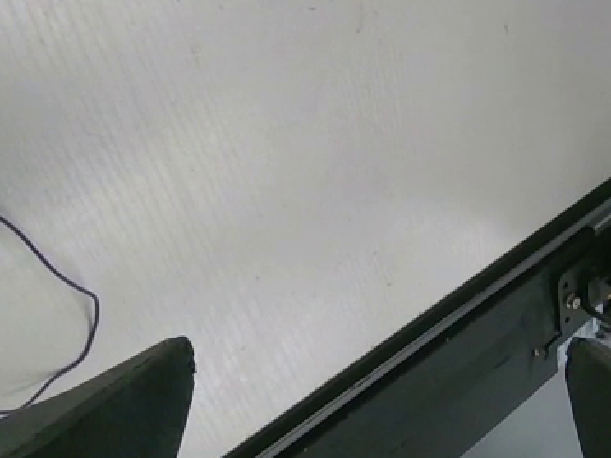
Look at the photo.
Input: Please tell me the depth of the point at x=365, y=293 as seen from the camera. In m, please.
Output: It's about 0.419 m away.
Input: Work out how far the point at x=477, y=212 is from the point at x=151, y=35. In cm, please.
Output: Best guess: 25.6 cm.
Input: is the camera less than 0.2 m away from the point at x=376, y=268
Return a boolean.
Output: false
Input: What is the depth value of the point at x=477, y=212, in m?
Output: 0.454 m or so.
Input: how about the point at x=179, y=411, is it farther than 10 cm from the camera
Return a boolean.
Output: true
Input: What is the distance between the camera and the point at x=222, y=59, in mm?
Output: About 319 mm.
